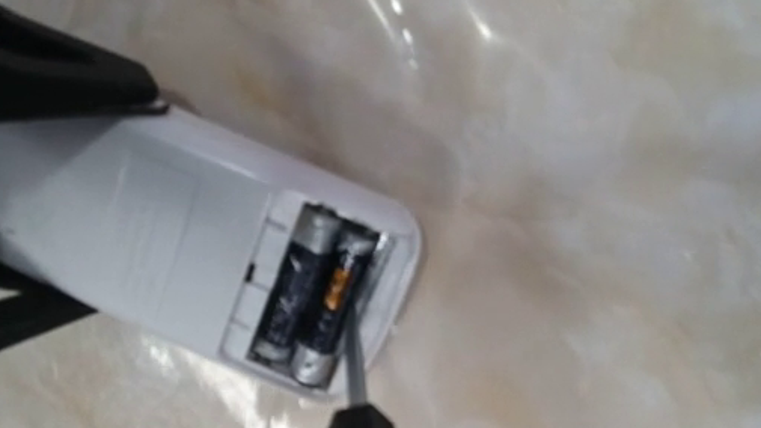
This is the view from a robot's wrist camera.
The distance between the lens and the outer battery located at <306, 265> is 17 cm.
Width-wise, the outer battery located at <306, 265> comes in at 1 cm.
